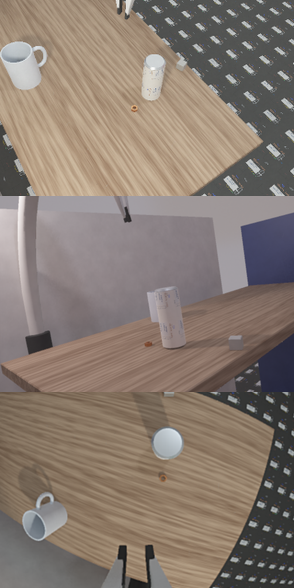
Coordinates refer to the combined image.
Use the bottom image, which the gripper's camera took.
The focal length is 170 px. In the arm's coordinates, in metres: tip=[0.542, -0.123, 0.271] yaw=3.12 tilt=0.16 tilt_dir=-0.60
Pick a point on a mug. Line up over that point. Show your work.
Mug: at (49, 515)
Going straight down, the gripper lands at: (151, 485)
Gap right in the image ≈ -0.239 m
Gap up in the image ≈ -0.068 m
Image right, in the arm's axes = (cos(yaw), sin(yaw)) = (cos(3.12), sin(3.12)) = (-1.000, 0.022)
Image up, in the arm's axes = (-sin(yaw), cos(yaw)) = (-0.022, -1.000)
Move = gap right × image right + gap up × image up = -0.239 × (-1.000, 0.022) + (-0.068) × (-0.022, -1.000) = (0.240, 0.063) m
Target = tip + move = (0.542, -0.123) + (0.240, 0.063) = (0.782, -0.060) m
Length of the move = √(0.240² + 0.063²) = 0.248 m
Already lined up (within 0.02 m)? 0.248 ≥ 0.02, so no
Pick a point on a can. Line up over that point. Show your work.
Can: at (167, 442)
Going straight down, the gripper lands at: (151, 485)
Gap right in the image ≈ 0.029 m
Gap up in the image ≈ 0.087 m
Image right, in the arm's axes = (cos(yaw), sin(yaw)) = (cos(3.12), sin(3.12)) = (-1.000, 0.022)
Image up, in the arm's axes = (-sin(yaw), cos(yaw)) = (-0.022, -1.000)
Move = gap right × image right + gap up × image up = 0.029 × (-1.000, 0.022) + 0.087 × (-0.022, -1.000) = (-0.031, -0.086) m
Target = tip + move = (0.542, -0.123) + (-0.031, -0.086) = (0.511, -0.209) m
Length of the move = √((-0.031)² + (-0.086)²) = 0.091 m
Already lined up (within 0.02 m)? 0.091 ≥ 0.02, so no
